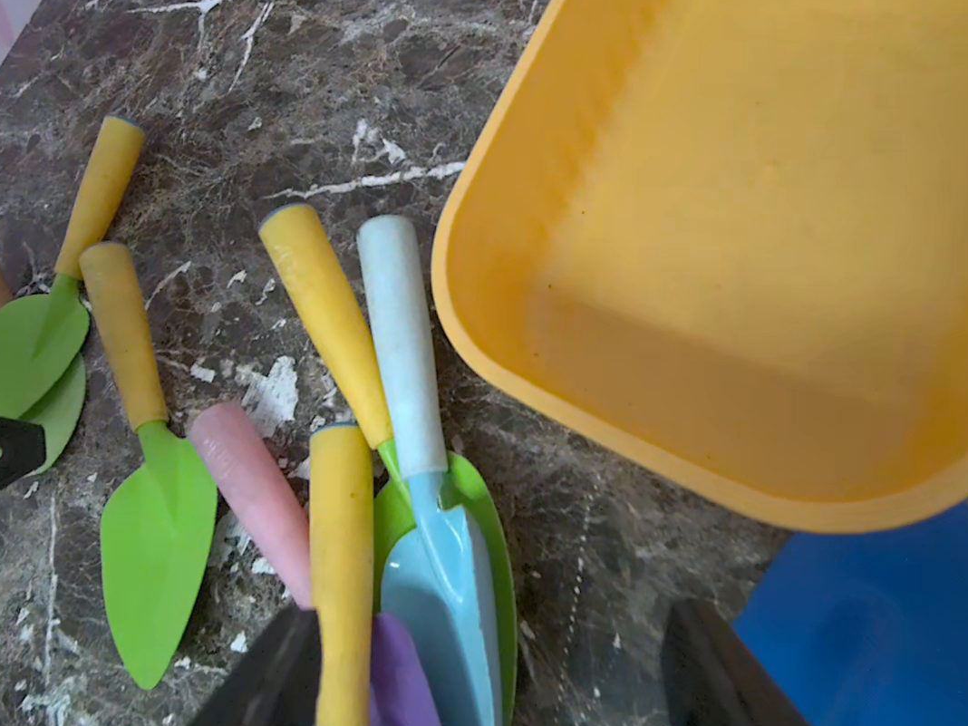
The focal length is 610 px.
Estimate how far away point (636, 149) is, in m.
0.261
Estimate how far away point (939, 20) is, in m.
0.233
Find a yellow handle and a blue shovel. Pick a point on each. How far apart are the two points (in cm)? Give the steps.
Yellow handle: at (296, 238), depth ≈ 25.0 cm
Blue shovel: at (435, 594), depth ≈ 22.1 cm
Offset across the image ≈ 13.6 cm
Depth offset = 25.0 - 22.1 = 2.9 cm
Straight-line distance = √(offset across the image² + depth offset²) = √(13.6² + 2.9²) = 13.9 cm
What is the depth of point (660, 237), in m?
0.243
